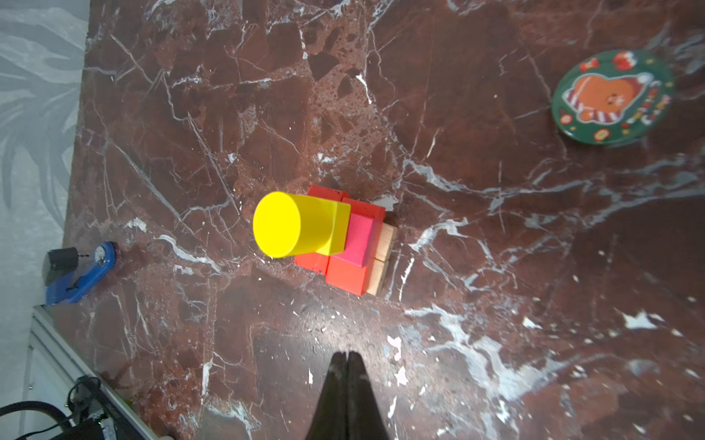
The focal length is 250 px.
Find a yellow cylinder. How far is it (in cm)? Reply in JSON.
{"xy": [295, 222], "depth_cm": 11.6}
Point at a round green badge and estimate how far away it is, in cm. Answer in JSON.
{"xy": [613, 95], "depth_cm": 13.5}
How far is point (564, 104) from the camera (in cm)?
14.5
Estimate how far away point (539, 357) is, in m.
0.155
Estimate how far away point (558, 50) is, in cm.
15.2
